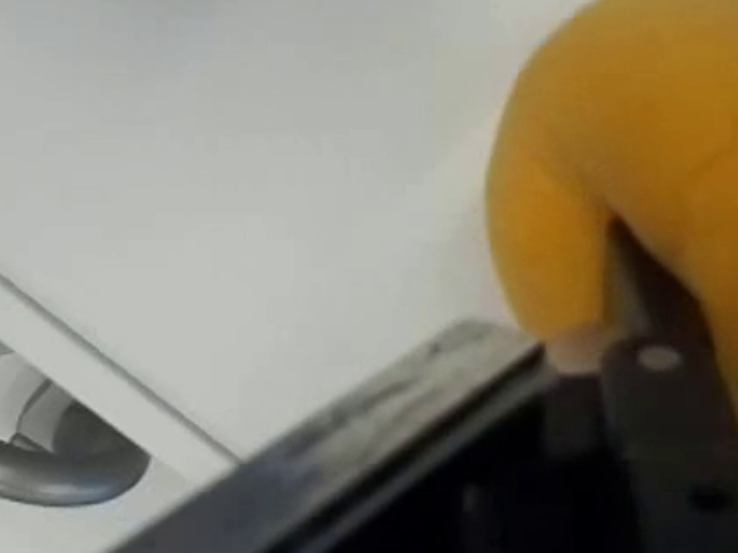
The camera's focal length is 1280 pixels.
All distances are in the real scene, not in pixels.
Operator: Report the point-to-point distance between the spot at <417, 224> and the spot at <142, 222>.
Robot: 5.2 centimetres
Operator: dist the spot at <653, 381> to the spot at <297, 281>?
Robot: 13.4 centimetres
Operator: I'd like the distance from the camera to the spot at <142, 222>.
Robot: 24.4 centimetres
